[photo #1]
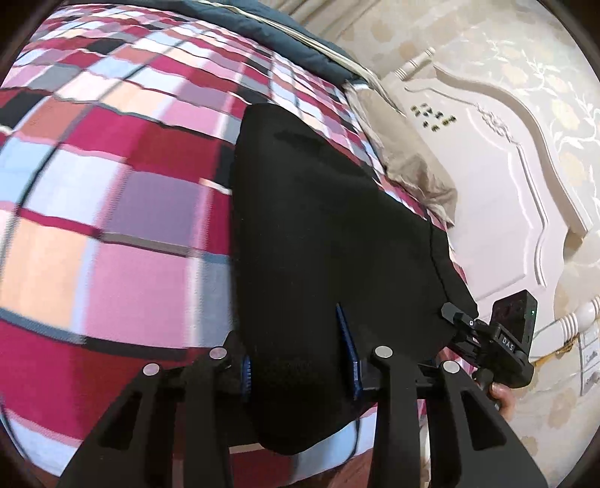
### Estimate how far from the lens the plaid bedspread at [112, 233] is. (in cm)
Approximately 10.3 cm.

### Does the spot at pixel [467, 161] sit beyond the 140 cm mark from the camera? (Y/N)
N.

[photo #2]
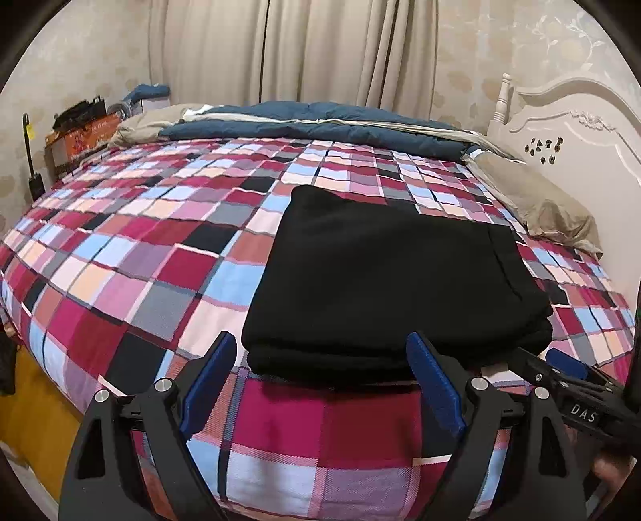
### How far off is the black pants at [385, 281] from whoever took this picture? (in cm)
Roughly 19.4 cm from the viewpoint.

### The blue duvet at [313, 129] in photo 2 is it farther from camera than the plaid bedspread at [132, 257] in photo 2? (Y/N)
Y.

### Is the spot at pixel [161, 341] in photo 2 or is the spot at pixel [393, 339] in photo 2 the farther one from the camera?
I think the spot at pixel [161, 341] in photo 2.

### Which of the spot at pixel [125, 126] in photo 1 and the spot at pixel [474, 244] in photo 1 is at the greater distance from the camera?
The more distant is the spot at pixel [474, 244] in photo 1.

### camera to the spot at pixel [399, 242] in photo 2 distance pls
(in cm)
Depth: 23.4 cm.

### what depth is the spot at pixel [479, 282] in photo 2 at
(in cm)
About 20.2 cm.

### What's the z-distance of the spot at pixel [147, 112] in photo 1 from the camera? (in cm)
It's 15.2 cm away.

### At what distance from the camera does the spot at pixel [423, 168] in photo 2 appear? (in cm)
68.8 cm.

